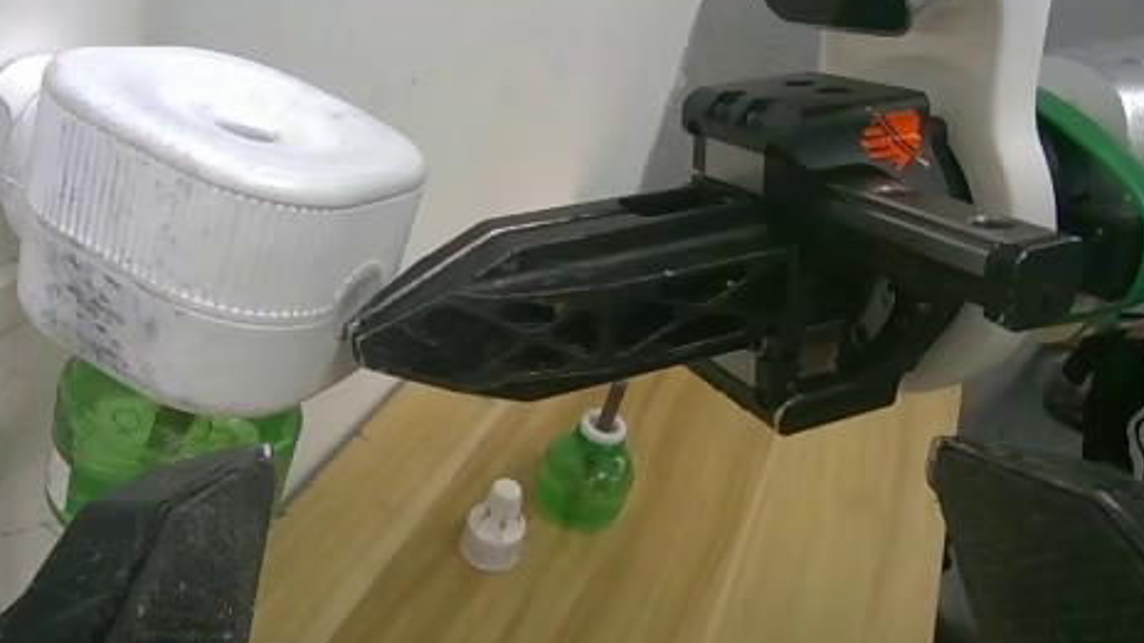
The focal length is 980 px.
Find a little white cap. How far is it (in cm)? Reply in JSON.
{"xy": [494, 525], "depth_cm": 43.2}
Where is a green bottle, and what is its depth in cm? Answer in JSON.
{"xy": [149, 439], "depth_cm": 14.8}
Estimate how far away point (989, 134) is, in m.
0.166
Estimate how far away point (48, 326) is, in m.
0.143
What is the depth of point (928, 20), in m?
0.164
